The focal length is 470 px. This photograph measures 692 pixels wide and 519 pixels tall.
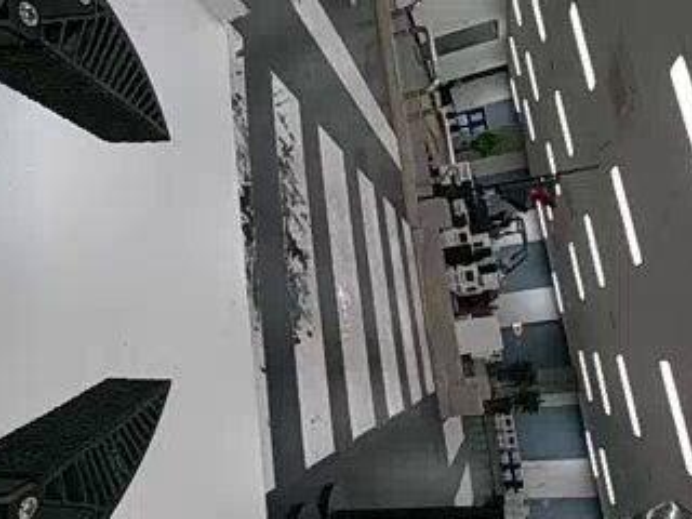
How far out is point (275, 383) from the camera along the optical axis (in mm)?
2201

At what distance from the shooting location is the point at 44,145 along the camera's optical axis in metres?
0.374

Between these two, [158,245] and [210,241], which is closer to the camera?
[158,245]

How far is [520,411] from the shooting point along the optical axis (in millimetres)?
13886

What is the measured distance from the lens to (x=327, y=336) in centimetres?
292.4

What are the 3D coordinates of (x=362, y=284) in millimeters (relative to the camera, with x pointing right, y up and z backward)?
(130, -204, -3853)

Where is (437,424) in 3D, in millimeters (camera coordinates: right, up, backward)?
(1166, -2111, -6006)

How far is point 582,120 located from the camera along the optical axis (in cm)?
729.5

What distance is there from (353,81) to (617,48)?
2.992m

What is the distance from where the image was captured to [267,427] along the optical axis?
206.1 centimetres

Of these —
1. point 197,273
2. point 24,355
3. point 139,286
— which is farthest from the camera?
point 197,273

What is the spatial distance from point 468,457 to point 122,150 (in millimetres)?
8818

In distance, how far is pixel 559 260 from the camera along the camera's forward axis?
1257.3 cm

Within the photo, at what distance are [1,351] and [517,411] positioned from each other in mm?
15235

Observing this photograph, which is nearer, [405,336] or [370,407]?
[370,407]

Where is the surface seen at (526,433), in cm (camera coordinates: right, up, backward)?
(523.3, -506.4, -1370.9)

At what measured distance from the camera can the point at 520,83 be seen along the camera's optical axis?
13.092 metres

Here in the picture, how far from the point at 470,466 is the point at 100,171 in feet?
29.323

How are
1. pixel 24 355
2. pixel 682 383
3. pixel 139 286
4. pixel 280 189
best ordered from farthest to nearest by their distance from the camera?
pixel 682 383, pixel 280 189, pixel 139 286, pixel 24 355

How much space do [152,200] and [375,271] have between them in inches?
153.23

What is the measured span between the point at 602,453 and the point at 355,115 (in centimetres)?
1053.2

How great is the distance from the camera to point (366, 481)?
3144 millimetres
